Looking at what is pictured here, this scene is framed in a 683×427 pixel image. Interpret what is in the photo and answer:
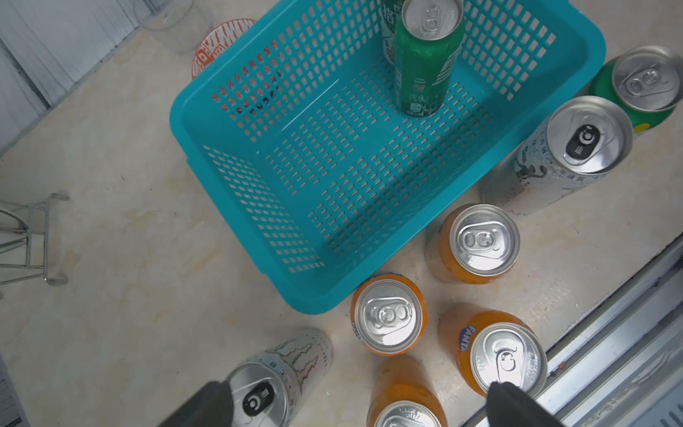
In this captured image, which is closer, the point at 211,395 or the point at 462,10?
the point at 211,395

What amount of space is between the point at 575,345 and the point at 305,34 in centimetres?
44.0

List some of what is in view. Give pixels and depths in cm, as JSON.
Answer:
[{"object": "basket", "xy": [240, 189], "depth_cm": 30.0}, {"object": "green cans", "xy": [424, 54], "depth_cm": 25.8}, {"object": "orange cans", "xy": [389, 315], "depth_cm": 21.5}]

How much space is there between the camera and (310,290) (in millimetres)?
251

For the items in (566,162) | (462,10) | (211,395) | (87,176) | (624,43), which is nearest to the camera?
(211,395)

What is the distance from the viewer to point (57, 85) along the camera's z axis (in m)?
0.47

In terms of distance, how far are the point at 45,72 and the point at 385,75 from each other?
1.747 ft

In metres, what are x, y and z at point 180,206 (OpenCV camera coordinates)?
(-0.220, -0.008, 0.390)

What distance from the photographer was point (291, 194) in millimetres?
366

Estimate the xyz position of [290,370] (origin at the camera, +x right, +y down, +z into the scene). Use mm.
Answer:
(-38, 111, 204)

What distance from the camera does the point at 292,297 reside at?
9.39 inches

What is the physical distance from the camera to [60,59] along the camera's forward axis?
46.2cm

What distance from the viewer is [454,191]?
0.763 ft

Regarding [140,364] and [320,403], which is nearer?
[320,403]

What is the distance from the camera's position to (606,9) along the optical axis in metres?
0.35

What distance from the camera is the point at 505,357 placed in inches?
7.69

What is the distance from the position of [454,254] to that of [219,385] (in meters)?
0.18

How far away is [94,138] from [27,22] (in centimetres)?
16.3
